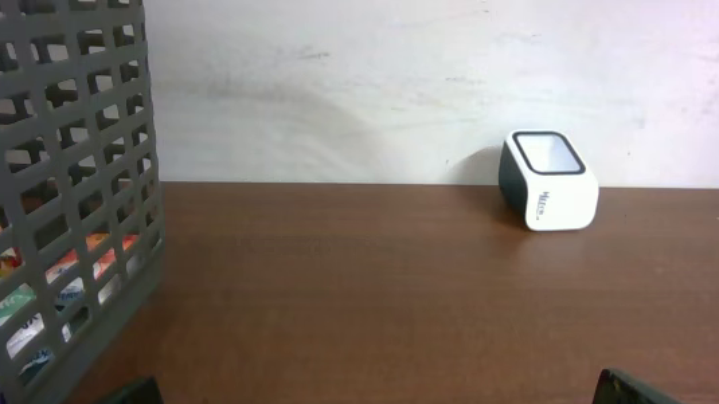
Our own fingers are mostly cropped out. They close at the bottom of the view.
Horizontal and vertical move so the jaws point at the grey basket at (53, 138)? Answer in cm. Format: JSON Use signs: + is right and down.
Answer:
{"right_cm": -17.0, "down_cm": -2.2}
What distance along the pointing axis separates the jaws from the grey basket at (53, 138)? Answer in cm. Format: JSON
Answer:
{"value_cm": 15.4}
